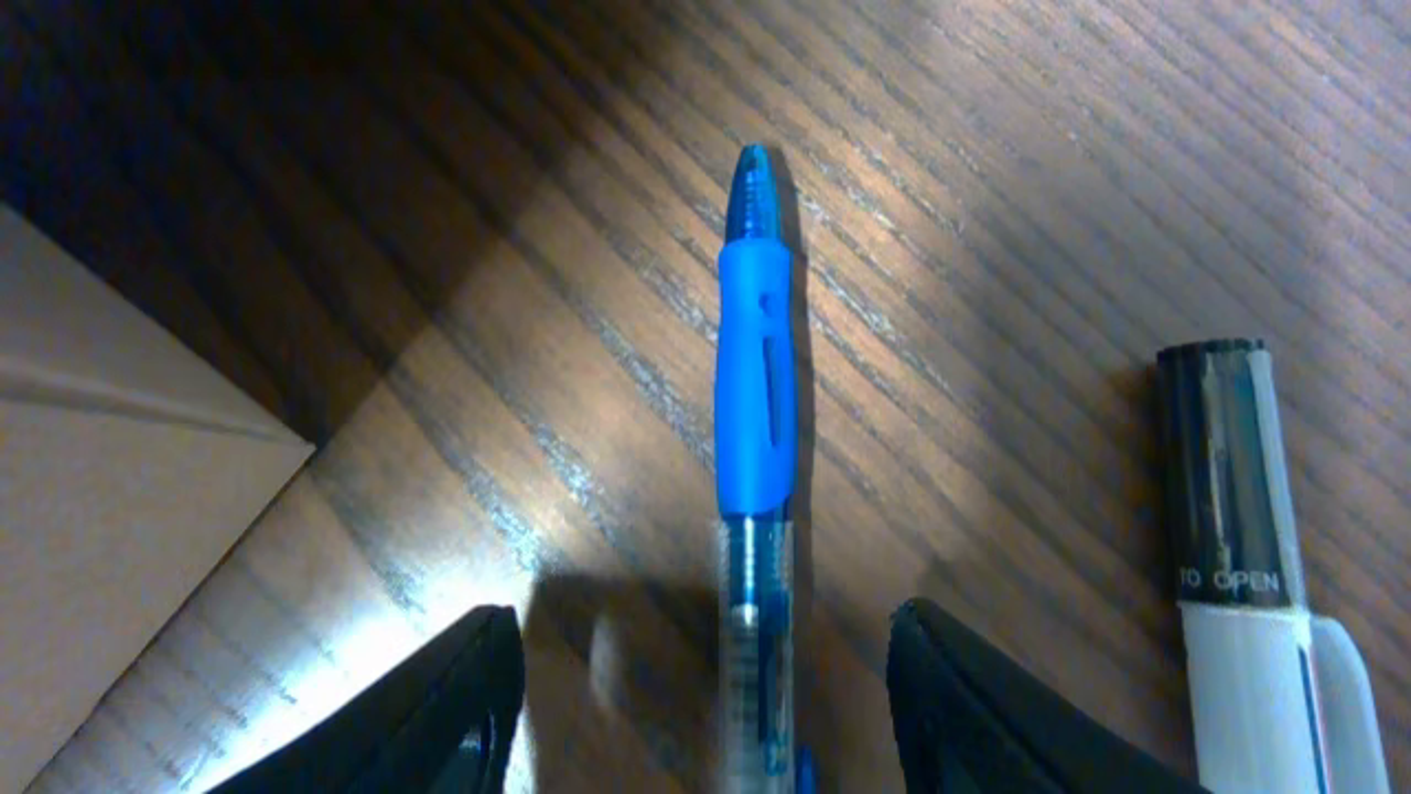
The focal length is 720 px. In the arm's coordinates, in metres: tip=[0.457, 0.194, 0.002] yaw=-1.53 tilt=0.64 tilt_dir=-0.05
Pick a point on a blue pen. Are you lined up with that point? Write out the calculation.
Blue pen: pixel (757, 411)
Spot straight below the gripper: (693, 644)
Offset right in the image ~ 0.008 m
Offset up in the image ~ 0.034 m
Image right, in the arm's axes = (cos(yaw), sin(yaw)) = (cos(-1.53), sin(-1.53)) = (0.041, -0.999)
Image up, in the arm's axes = (-sin(yaw), cos(yaw)) = (0.999, 0.041)
Move = offset right * image right + offset up * image up = 0.008 * (0.041, -0.999) + 0.034 * (0.999, 0.041) = (0.034, -0.007) m
New position = tip + move = (0.457, 0.194) + (0.034, -0.007) = (0.491, 0.187) m
Distance to move = sqrt(0.034**2 + (-0.007)**2) = 0.035 m
Lined up (within 0.02 m)? 0.035 >= 0.02, so no
